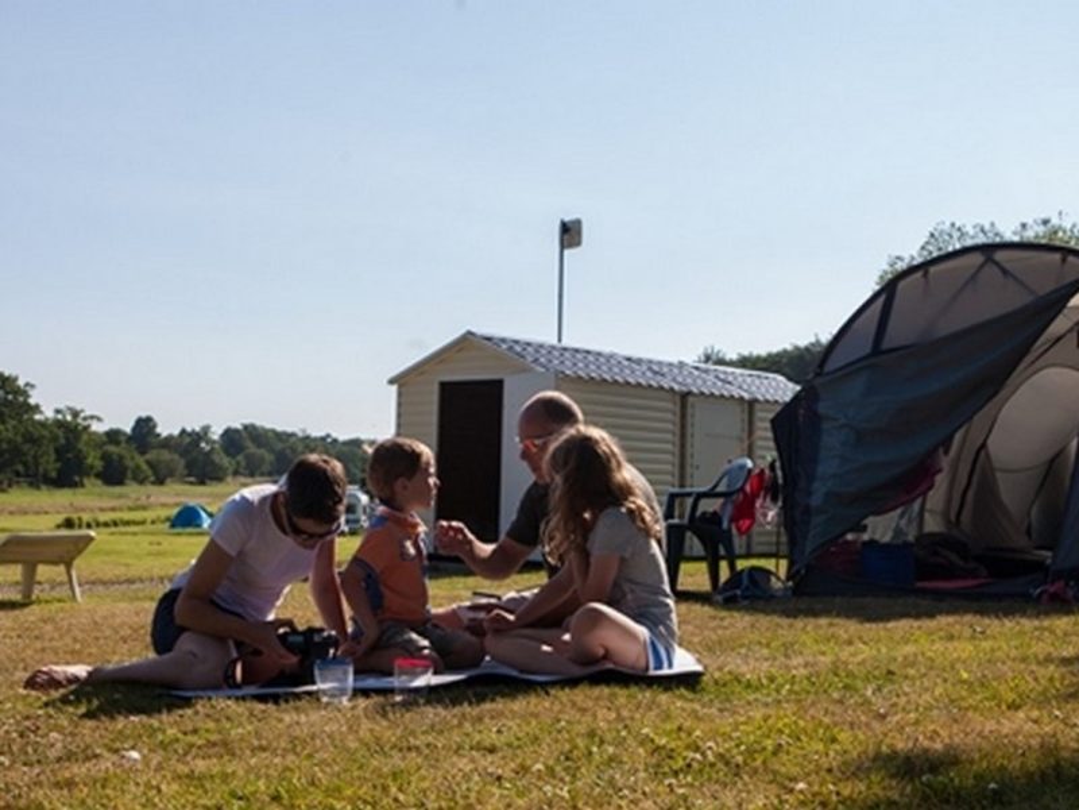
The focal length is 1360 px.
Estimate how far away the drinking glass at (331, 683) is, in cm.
481.6
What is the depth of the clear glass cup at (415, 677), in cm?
491.4
